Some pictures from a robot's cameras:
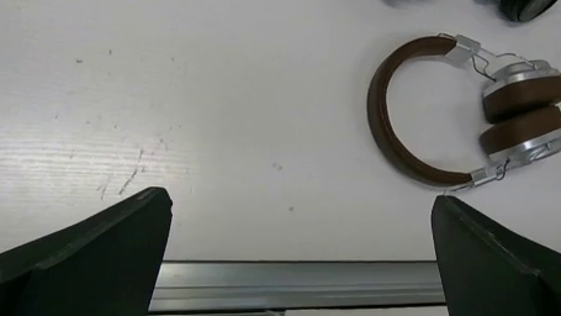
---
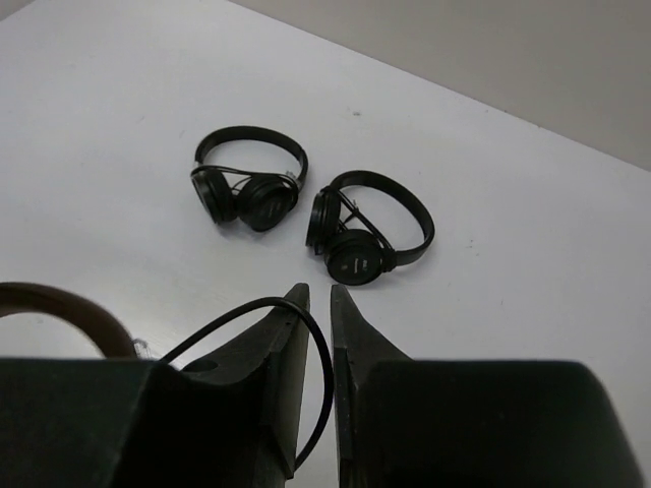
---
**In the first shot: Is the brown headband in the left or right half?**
Right

